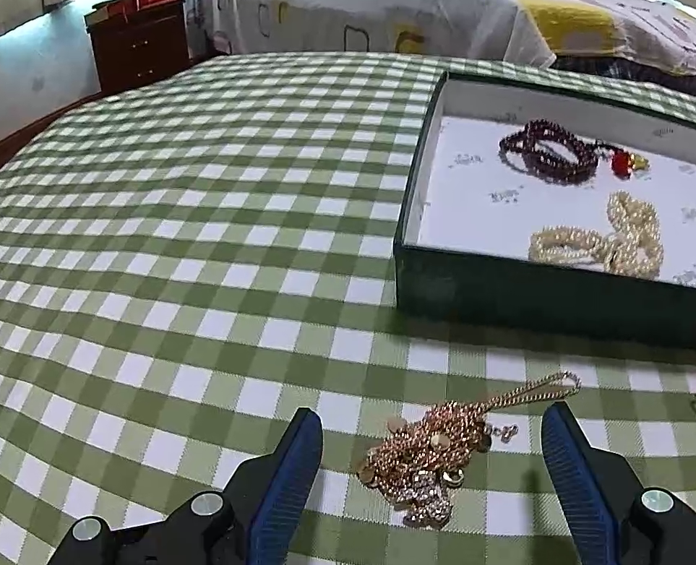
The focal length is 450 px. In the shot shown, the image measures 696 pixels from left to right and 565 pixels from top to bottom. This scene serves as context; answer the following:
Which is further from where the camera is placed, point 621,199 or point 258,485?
point 621,199

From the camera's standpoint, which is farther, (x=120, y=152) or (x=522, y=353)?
(x=120, y=152)

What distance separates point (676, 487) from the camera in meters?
0.108

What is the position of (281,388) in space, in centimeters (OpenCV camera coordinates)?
(-2.4, 3.7, 15.5)

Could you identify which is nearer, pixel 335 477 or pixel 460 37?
pixel 335 477

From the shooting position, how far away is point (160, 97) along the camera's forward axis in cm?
40.3

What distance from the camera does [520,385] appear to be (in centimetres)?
14.7

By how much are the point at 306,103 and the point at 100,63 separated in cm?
188.7

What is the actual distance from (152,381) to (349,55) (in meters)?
0.406

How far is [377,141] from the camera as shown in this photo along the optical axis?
0.286 metres

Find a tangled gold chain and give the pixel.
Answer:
(427,457)

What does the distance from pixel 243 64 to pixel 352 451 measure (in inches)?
21.32

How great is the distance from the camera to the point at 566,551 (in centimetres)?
10.2

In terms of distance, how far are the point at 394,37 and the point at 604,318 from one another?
2.383 feet

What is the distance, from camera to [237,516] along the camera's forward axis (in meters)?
0.076

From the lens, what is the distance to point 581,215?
8.53 inches

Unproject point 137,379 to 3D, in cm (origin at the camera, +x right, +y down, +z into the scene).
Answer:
(-8.5, 3.7, 16.0)

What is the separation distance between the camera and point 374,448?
134mm
